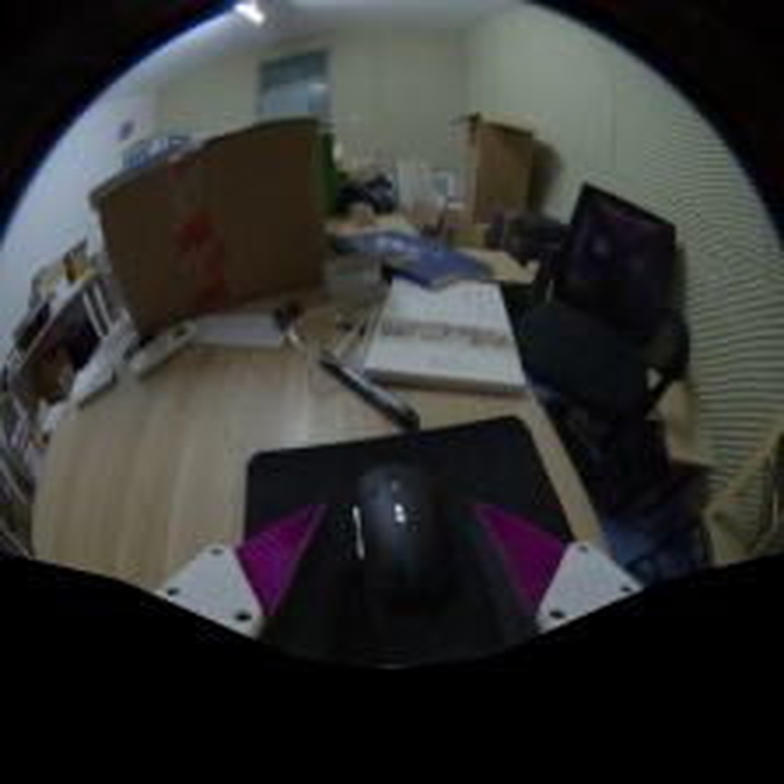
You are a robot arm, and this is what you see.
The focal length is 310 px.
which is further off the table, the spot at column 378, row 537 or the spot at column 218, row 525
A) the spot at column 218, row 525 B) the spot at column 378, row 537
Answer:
B)
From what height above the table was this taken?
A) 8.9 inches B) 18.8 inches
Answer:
A)
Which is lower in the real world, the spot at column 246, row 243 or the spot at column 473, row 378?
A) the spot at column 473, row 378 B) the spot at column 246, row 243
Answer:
A)
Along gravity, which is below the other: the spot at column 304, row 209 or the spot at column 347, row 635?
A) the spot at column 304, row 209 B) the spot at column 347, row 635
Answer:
B)
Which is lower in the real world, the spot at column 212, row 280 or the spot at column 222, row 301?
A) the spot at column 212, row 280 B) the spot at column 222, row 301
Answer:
B)
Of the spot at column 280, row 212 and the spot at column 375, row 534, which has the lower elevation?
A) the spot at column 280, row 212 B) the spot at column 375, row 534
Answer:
B)
